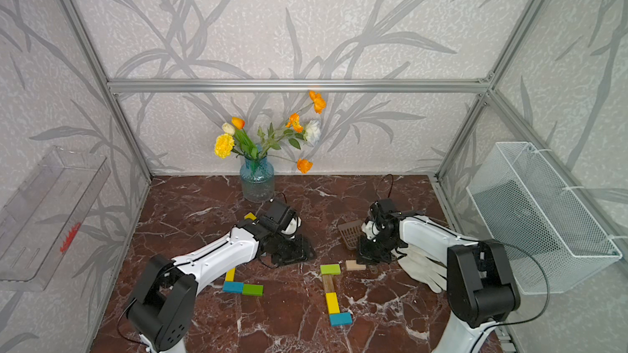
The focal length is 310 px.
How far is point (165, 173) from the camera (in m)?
1.262
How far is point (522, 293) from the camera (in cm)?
71.7
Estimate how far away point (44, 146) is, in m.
0.742
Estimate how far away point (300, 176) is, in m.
1.239
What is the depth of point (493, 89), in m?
0.954
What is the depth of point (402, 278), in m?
0.954
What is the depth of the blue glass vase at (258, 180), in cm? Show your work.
Edge pixels: (241, 180), (274, 180)
Actual size ≈ 11.7 cm
Apparent size = 274 - 241 = 33 px
Distance from the camera = focal length × actual size / apparent size = 310 × 11.7 / 33 = 109.9 cm
